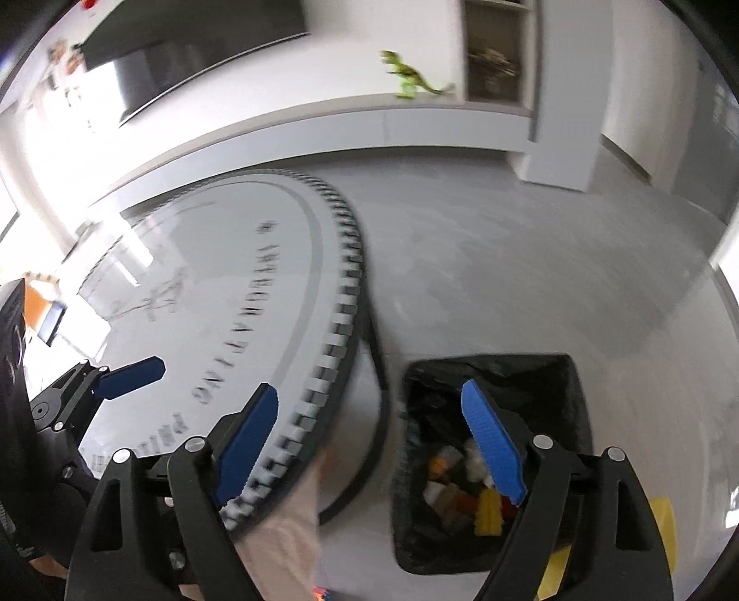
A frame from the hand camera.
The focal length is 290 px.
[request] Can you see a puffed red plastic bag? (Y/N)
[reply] N
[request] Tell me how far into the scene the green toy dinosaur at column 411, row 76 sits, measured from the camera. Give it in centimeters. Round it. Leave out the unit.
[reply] 88
